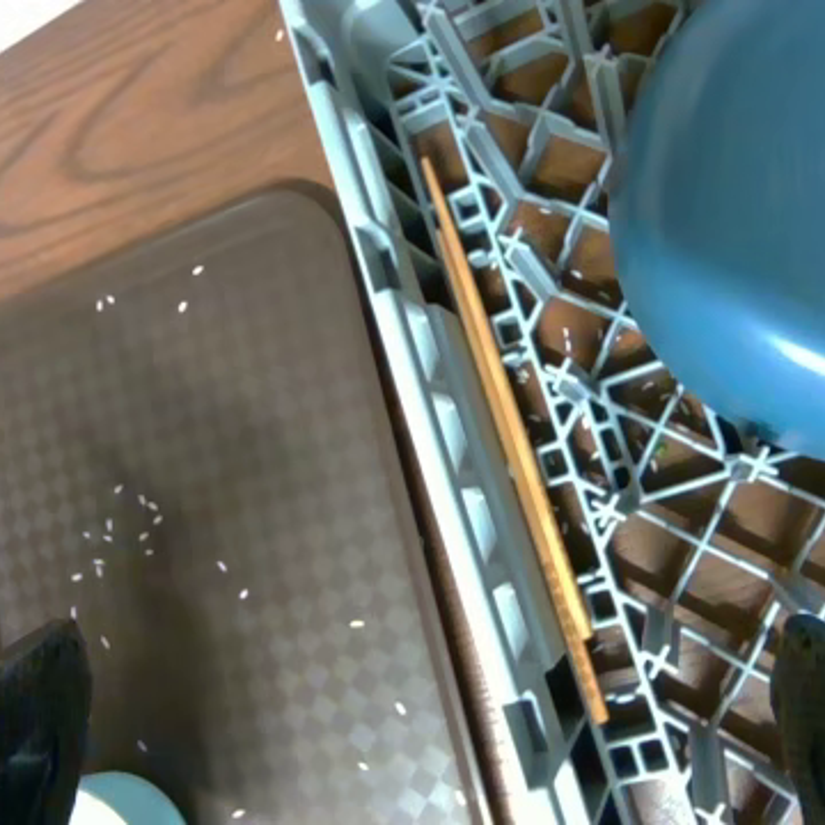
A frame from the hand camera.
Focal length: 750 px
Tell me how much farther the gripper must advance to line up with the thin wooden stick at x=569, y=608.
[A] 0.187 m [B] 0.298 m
[A]
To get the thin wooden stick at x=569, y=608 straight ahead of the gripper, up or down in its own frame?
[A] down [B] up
[A]
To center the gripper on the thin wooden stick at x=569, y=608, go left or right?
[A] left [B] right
[B]
